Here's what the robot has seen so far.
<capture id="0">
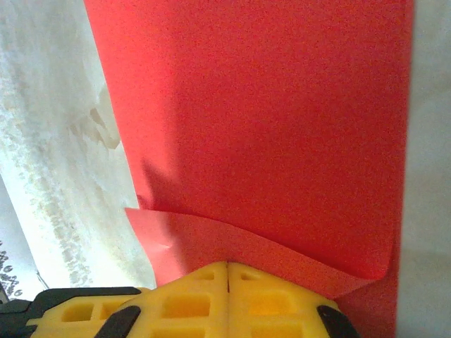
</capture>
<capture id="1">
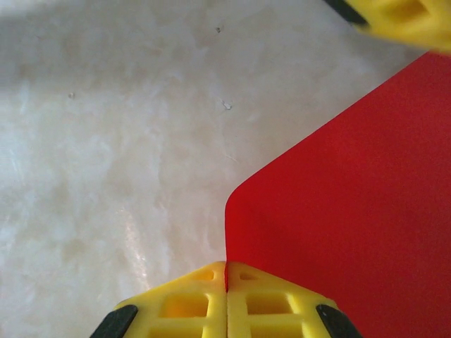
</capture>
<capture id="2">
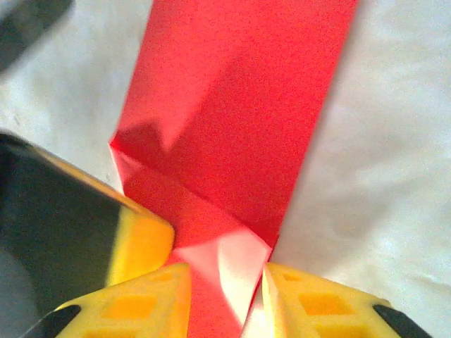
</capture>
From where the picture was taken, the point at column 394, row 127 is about 94mm away.
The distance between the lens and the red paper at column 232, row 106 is 119mm.
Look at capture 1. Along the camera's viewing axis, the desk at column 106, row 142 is 167mm out.
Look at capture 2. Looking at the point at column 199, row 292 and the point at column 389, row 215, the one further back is the point at column 199, row 292.
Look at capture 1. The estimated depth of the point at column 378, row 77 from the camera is 148mm.
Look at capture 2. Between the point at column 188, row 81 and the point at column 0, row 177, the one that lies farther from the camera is the point at column 188, row 81.
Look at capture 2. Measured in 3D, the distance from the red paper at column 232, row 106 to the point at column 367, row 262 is 79mm.
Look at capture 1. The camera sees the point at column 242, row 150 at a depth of 149mm.
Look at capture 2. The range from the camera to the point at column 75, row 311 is 62mm.
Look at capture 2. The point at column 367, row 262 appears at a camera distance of 96mm.
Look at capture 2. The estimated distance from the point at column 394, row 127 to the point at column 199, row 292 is 102mm.
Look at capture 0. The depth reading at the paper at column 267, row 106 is 64mm.
